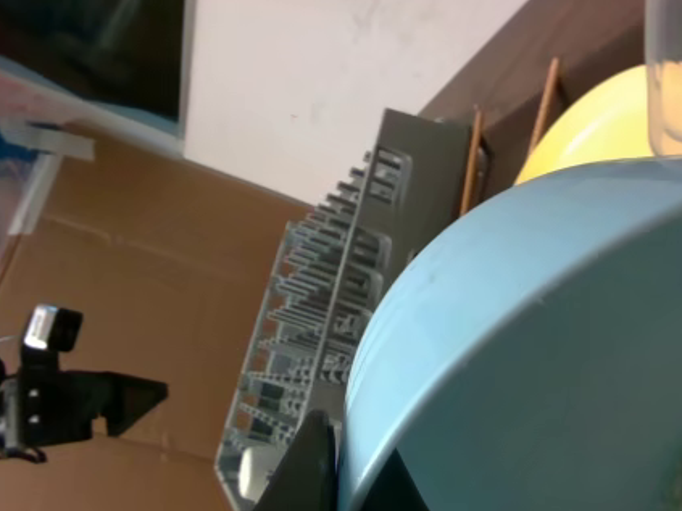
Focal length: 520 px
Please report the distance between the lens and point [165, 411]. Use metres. 1.053
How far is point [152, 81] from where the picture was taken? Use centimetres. 96.5
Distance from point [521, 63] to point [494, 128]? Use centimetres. 6.6
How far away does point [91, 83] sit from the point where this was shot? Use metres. 1.037
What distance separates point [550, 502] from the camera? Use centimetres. 11.4
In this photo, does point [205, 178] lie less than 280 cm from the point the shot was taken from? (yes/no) yes
